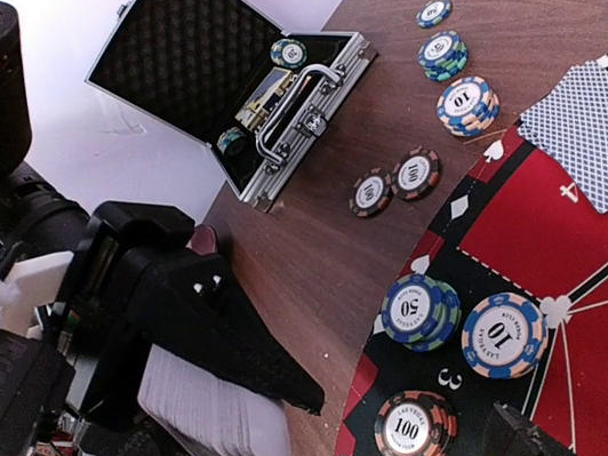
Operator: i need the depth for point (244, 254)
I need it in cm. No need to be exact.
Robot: 40 cm.
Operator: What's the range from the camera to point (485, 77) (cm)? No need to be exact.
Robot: 24 cm.
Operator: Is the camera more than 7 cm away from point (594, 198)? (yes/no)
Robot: Yes.
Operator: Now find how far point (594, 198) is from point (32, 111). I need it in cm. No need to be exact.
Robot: 61 cm.
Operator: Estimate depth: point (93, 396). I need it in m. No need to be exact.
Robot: 0.12 m.
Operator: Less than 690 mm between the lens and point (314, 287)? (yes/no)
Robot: Yes.
